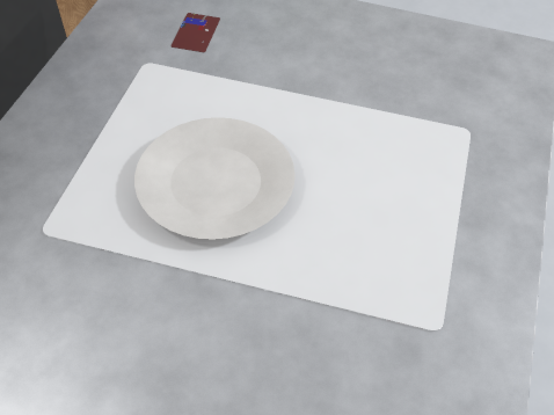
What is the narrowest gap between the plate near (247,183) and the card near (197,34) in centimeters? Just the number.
15.8

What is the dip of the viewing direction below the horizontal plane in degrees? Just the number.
52

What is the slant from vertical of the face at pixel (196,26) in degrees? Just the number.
90

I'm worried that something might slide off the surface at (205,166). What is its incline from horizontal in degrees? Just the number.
0

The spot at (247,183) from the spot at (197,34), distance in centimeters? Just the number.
31.1

